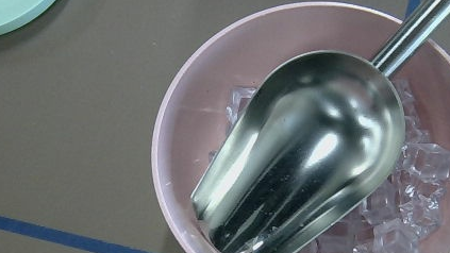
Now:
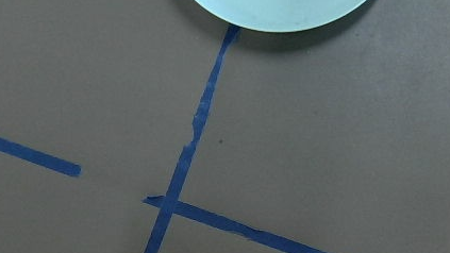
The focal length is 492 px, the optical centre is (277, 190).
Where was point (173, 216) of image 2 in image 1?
out of view
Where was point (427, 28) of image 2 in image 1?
[105, 24]
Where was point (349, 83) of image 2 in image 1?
[38, 72]
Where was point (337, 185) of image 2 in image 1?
[22, 154]
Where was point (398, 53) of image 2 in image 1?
[80, 45]
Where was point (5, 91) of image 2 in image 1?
out of view
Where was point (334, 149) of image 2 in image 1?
[22, 125]
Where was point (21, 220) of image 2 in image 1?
out of view
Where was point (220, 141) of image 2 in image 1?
out of view
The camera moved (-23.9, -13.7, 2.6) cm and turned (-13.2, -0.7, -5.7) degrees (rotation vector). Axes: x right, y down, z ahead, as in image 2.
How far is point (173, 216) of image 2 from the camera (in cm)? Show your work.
Match in image 1: out of view, so can't triangulate
Estimated depth ≈ 36.3 cm
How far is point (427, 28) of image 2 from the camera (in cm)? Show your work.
Match in image 1: (105, 24)
Lens distortion: small
Without the rotation = (105, 24) rotated by (13.2, 0.7, 5.7) degrees = (117, -133)
Parallax in x = 117 - 427 = -310 px
Pixels from centre = 117 - 277 = -160 px
Depth = (focal length · move right - pixels from centre · move ahead) / parallax = (492 · (-23.9) - (-160) · 2.6) / (-310) = (-11758.8 - (-416)) / (-310) = -11342.8 / (-310) = 36.6 cm
